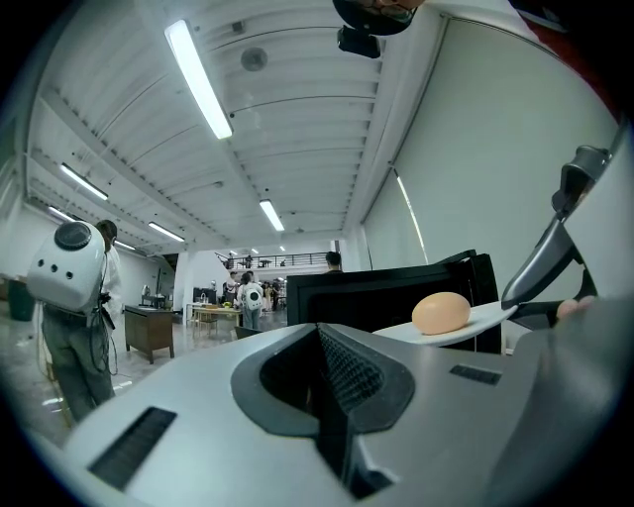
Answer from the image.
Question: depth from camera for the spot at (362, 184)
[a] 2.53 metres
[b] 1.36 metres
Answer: [a]

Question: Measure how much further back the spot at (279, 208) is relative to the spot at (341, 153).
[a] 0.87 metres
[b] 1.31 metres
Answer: [b]

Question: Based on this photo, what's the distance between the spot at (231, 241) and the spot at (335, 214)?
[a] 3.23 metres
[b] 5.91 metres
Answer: [a]

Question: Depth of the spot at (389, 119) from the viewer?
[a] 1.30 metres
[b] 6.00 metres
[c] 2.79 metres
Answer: [a]

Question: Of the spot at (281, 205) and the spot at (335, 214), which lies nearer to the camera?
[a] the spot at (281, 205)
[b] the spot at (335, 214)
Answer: [a]

